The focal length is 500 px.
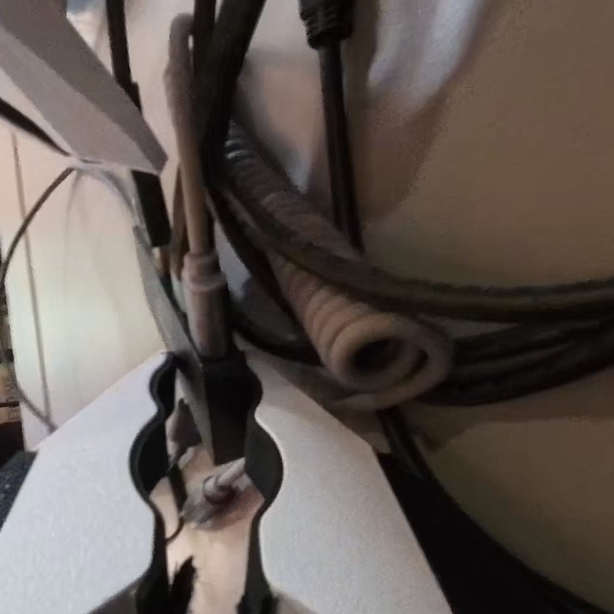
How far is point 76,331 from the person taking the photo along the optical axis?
0.324 m

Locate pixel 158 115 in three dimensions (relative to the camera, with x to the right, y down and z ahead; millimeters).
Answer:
(-65, -75, 215)

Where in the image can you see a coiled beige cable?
(376, 358)

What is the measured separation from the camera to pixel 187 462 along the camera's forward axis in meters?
0.194

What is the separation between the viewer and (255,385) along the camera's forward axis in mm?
116

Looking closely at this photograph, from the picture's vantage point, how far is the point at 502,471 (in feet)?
0.320

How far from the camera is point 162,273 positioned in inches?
6.11

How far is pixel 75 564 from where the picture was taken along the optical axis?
0.200 feet

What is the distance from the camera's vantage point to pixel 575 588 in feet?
0.283

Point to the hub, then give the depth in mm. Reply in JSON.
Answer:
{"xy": [222, 409], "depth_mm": 115}

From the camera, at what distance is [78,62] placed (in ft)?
0.358
